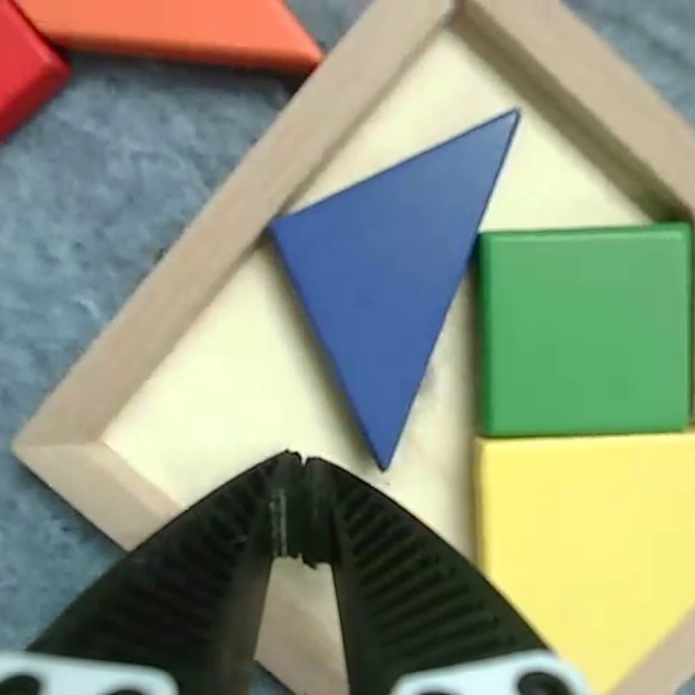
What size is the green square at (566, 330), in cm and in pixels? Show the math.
Physical size ~ 3.5 cm
Edge pixels: (484, 330), (691, 330)
Apparent size = 691 - 484 = 207 px
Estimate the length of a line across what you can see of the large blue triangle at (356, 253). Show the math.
Physical size ~ 3.3 cm
Edge pixels: (274, 221), (454, 292)
Apparent size = sqrt((454 - 274)**2 + (292 - 221)**2) = 193 px
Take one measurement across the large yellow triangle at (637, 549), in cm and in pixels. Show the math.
Physical size ~ 4.0 cm
Edge pixels: (632, 436), (643, 656)
Apparent size = sqrt((643 - 632)**2 + (656 - 436)**2) = 220 px
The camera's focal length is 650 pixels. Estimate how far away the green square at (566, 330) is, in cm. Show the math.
Distance = focal length * physical size / apparent size = 650 * 3.5 / 207 = 11.0 cm
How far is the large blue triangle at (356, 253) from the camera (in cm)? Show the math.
Distance = focal length * physical size / apparent size = 650 * 3.3 / 193 = 11.1 cm
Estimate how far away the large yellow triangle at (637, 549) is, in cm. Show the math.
Distance = focal length * physical size / apparent size = 650 * 4.0 / 220 = 11.8 cm
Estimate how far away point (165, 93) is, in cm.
11.9
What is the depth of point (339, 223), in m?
0.113
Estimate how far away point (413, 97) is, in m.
0.114
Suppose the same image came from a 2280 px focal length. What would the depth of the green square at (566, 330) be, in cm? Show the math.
Distance = focal length * physical size / apparent size = 2280 * 3.5 / 207 = 38.6 cm
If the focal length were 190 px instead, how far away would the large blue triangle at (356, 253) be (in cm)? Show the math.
Distance = focal length * physical size / apparent size = 190 * 3.3 / 193 = 3.2 cm
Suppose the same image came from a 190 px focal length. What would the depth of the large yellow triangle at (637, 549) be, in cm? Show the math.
Distance = focal length * physical size / apparent size = 190 * 4.0 / 220 = 3.5 cm
